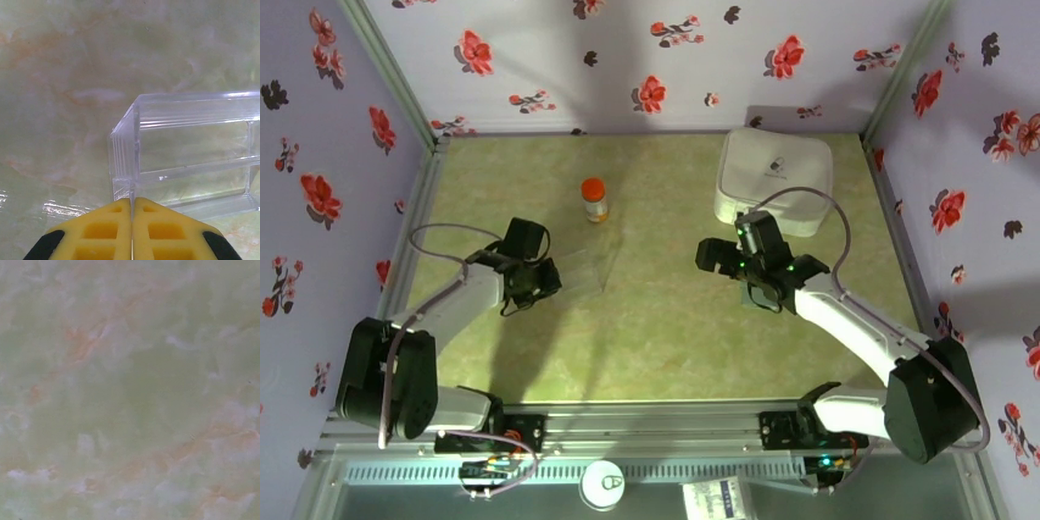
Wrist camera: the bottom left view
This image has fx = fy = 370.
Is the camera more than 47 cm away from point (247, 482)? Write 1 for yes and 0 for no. 0
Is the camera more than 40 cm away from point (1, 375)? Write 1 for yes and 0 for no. 0
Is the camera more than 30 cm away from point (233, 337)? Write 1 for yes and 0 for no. 0
